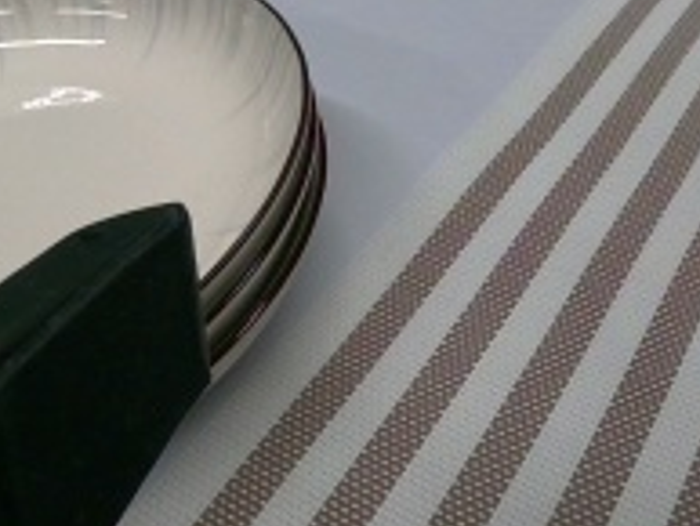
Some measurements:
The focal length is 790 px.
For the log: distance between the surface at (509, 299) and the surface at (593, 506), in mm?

about 60 millimeters

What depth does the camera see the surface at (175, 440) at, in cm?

about 19.8 centimeters

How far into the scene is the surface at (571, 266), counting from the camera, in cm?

about 21.1 centimeters

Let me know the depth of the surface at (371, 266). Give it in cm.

about 22.4 centimeters

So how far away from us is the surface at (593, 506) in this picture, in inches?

about 6.6 inches

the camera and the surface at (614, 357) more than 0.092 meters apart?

yes

